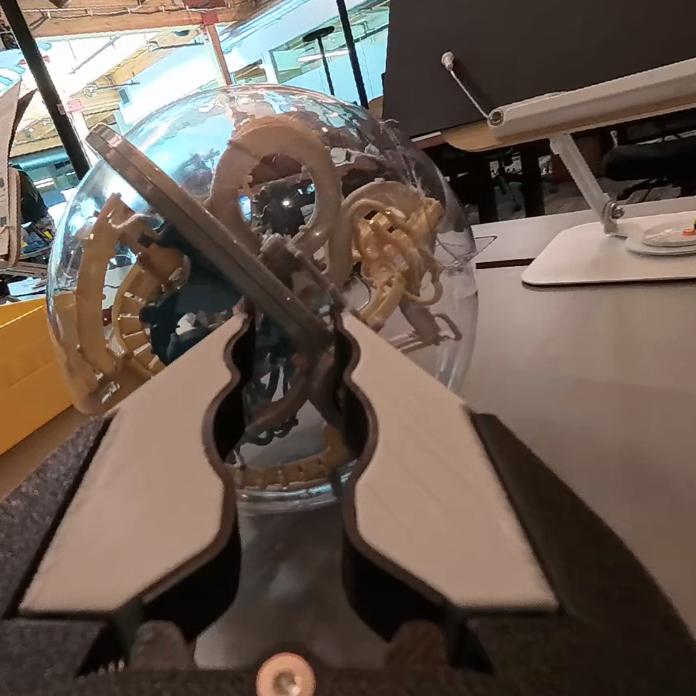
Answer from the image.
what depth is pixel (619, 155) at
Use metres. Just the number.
1.977

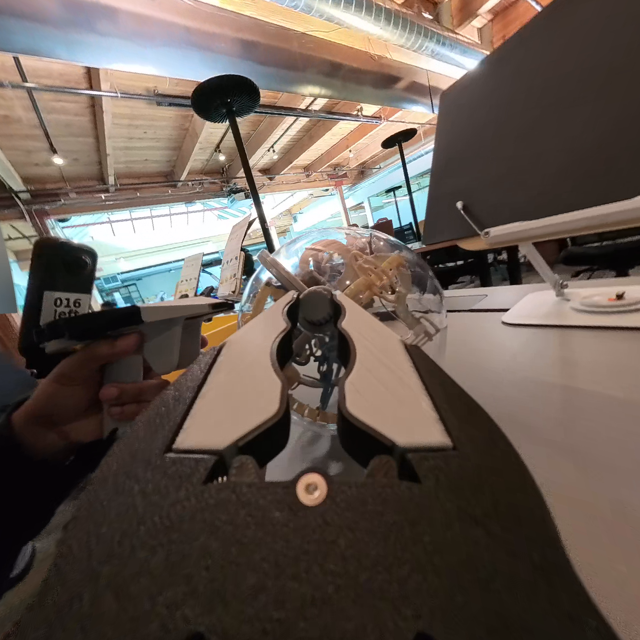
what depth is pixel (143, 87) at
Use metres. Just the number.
3.223

